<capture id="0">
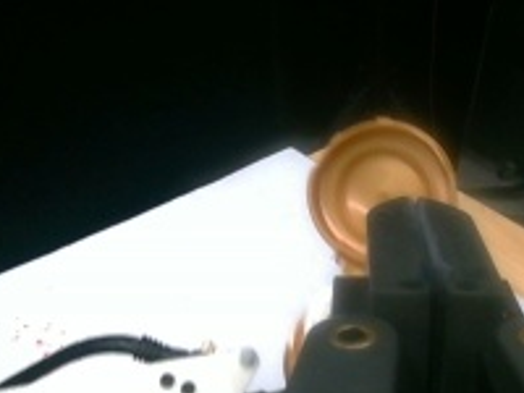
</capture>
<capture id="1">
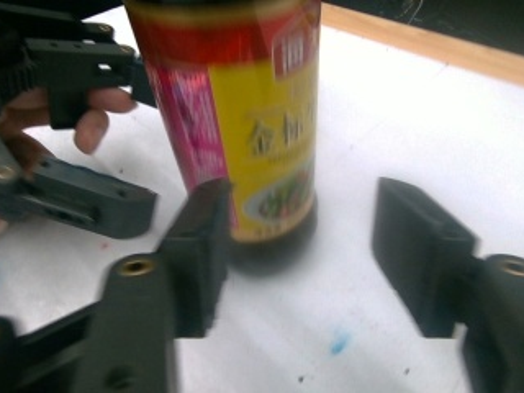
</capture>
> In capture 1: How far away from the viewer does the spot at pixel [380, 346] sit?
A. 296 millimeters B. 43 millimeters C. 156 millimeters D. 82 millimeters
C.
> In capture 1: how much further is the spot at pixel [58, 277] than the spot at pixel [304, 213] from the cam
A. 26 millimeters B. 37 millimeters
A.
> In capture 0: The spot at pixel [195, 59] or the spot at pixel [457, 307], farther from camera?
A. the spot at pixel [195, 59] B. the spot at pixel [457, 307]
A.
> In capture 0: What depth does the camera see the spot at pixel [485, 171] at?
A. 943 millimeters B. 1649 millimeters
B.
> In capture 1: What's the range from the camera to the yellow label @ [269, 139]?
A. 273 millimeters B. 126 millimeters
B.
